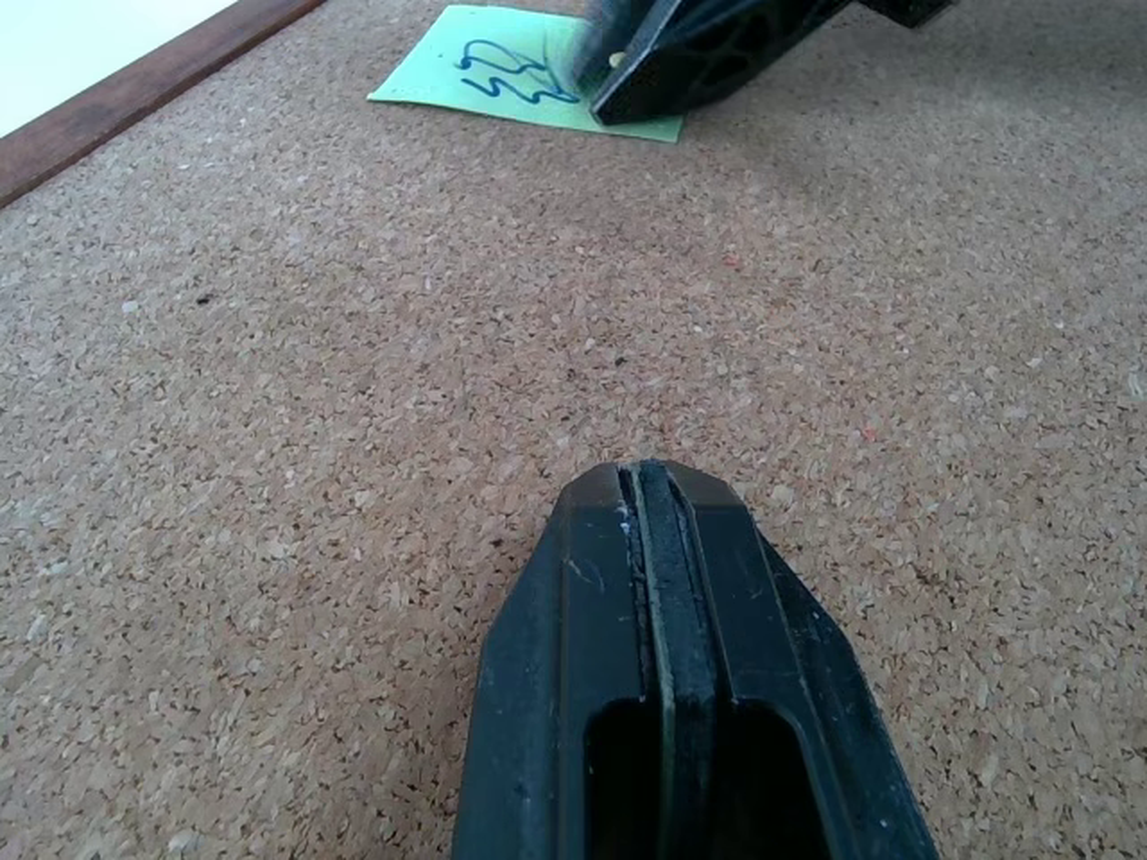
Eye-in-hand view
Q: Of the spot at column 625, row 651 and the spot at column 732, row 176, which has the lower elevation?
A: spot at column 732, row 176
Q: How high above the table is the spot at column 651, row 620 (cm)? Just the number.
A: 3.1
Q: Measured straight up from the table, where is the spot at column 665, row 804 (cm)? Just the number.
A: 2.5
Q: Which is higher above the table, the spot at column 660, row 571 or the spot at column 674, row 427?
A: spot at column 660, row 571
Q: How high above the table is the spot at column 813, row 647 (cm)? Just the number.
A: 3.1
